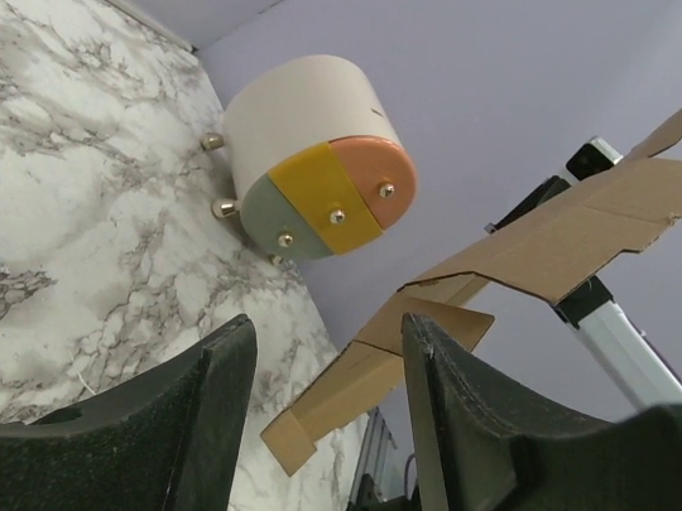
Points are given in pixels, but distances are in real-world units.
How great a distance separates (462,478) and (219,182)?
2.202 feet

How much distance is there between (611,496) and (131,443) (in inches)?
2.21

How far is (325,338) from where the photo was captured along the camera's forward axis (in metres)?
0.854

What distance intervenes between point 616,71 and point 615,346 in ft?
1.605

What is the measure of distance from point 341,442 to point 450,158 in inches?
19.85

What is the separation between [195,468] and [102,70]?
54.7 cm

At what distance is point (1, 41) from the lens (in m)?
0.397

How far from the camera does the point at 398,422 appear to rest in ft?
3.108

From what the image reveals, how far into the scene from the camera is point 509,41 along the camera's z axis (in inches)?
32.47

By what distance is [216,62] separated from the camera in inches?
35.98

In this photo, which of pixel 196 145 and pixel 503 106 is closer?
pixel 196 145

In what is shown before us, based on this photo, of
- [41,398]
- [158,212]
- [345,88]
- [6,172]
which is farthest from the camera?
[345,88]

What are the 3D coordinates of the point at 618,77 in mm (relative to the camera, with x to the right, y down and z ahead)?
(455, -293, 800)

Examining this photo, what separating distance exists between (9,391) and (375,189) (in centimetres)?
47.2

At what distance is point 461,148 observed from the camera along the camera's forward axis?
860mm

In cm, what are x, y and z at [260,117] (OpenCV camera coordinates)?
(-10.2, -17.6, 63.8)

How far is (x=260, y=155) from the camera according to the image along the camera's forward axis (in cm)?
60.9

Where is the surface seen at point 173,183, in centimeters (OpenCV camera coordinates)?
(-19.1, -8.2, 56.9)

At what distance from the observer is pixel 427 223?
2.903 feet

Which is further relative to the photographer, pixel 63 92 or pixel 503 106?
pixel 503 106

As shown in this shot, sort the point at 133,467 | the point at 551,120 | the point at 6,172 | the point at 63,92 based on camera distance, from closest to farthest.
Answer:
1. the point at 133,467
2. the point at 6,172
3. the point at 63,92
4. the point at 551,120

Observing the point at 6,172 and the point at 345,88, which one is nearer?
the point at 6,172

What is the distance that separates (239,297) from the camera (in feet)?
1.981
